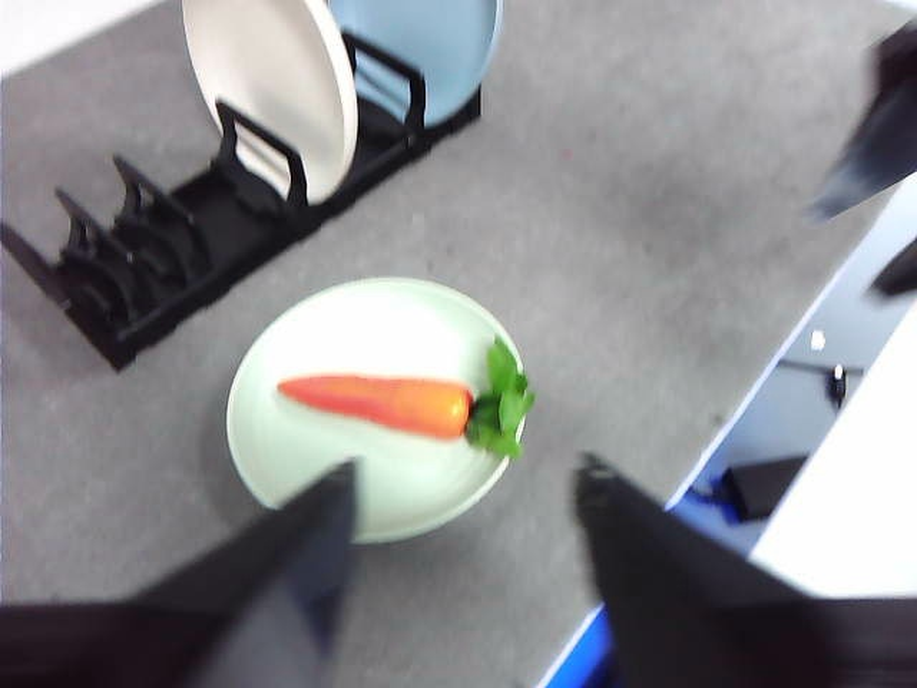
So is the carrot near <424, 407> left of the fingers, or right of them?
left

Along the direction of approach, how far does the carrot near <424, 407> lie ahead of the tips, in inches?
~11.4 inches

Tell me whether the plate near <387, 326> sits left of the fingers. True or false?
true

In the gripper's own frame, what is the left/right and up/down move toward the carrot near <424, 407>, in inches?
1.2 inches left and 4.9 inches down

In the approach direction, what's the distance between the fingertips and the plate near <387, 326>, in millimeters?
~358 millimeters

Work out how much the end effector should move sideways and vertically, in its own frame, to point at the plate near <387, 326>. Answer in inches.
2.5 inches left and 3.5 inches down

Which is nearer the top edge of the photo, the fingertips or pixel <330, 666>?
the fingertips

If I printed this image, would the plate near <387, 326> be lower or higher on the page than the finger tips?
higher

